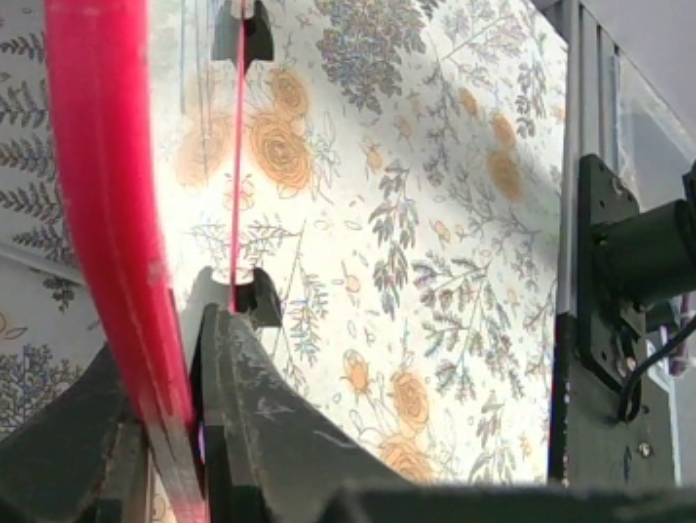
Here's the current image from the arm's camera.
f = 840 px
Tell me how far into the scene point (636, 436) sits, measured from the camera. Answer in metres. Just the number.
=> 0.59
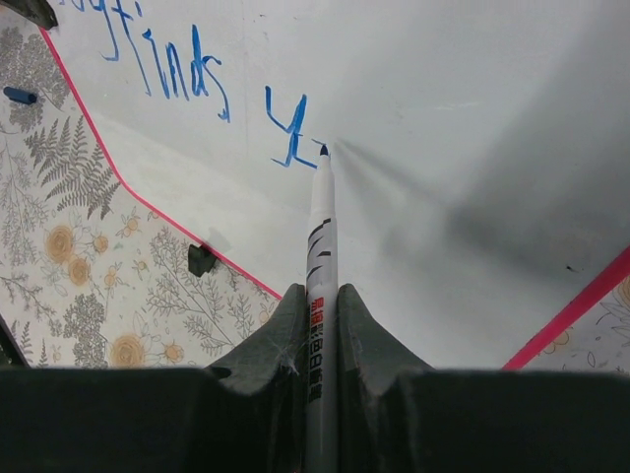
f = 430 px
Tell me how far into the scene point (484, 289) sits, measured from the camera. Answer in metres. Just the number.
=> 0.18
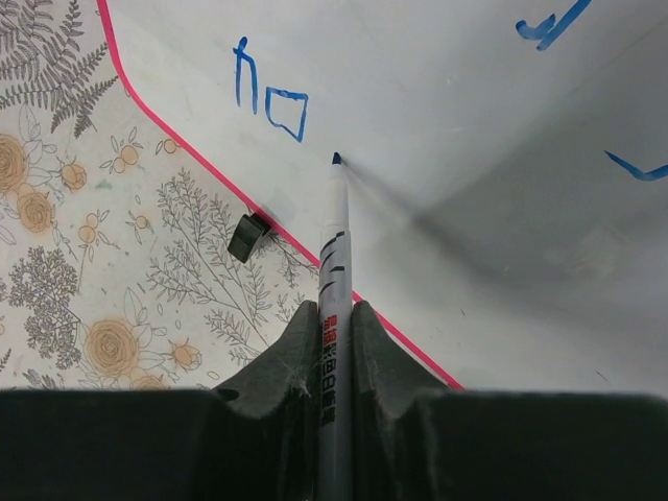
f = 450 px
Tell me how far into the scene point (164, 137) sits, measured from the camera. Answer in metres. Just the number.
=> 0.28
